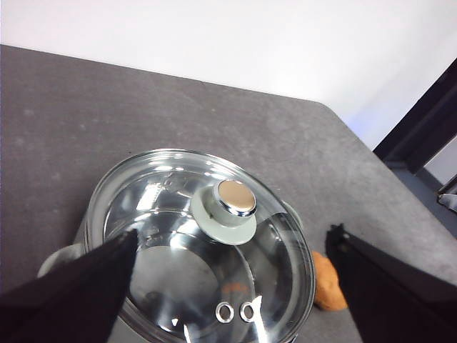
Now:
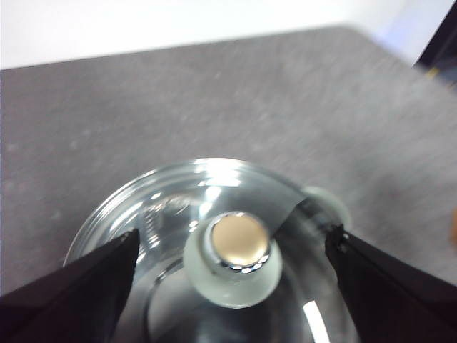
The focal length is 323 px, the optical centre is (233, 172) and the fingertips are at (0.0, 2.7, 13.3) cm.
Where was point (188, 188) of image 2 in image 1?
[190, 172]
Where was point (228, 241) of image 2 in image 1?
[228, 195]
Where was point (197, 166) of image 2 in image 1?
[201, 158]
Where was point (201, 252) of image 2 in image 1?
[204, 204]
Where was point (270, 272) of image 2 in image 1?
[248, 228]
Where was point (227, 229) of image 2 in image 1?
[229, 188]
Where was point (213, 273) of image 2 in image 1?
[210, 216]
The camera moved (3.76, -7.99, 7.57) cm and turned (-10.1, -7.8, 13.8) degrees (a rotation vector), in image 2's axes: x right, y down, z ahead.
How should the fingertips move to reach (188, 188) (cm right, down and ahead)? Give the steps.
Same point in image 1: (190, 172)
Lens distortion: small
Corrected for the turn = (190, 172) rotated by (10.1, 7.8, -13.8) degrees = (228, 120)
Shift in y = 120 − 188 = -68 px
Pixels from centre = 120 − 172 = -52 px
Depth = (focal length × move down − pixels from centre × move ahead) / shift = (323 × (-7.99) − (-52) × 7.57) / (-68) = (-2580.77 − (-393.64)) / (-68) = -2187.13 / (-68) = 32.2 cm
Right of the camera = (x − centre x) × depth / focal length = (188 − 233) × 32.2 / 323 = -4.5 cm
Down from the camera = (y − centre y) × depth / focal length = (188 − 172) × 32.2 / 323 = 1.6 cm
From the fingertips = (right, down, depth) − fingertips = (-4.5, 1.6, 32.2) − (0.0, 2.7, 13.3) = (-4.5, -1.1, 18.9) cm
If I closed now, would that point be between the fingertips? no
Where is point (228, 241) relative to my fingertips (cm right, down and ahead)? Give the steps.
Same point in image 1: (228, 195)
Lens distortion: small
Corrected for the turn = (228, 195) rotated by (10.1, 7.8, -13.8) degrees = (271, 134)
Shift in y = 134 − 241 = -107 px
Pixels from centre = 134 − 172 = -38 px
Depth = (focal length × move down − pixels from centre × move ahead) / shift = (323 × (-7.99) − (-38) × 7.57) / (-107) = (-2580.77 − (-287.66)) / (-107) = -2293.11 / (-107) = 21.4 cm
Right of the camera = (x − centre x) × depth / focal length = (228 − 233) × 21.4 / 323 = -0.3 cm
Down from the camera = (y − centre y) × depth / focal length = (241 − 172) × 21.4 / 323 = 4.6 cm
From the fingertips = (right, down, depth) − fingertips = (-0.3, 4.6, 21.4) − (0.0, 2.7, 13.3) = (-0.3, 1.9, 8.1) cm
If I closed now, would that point be between the fingertips? no
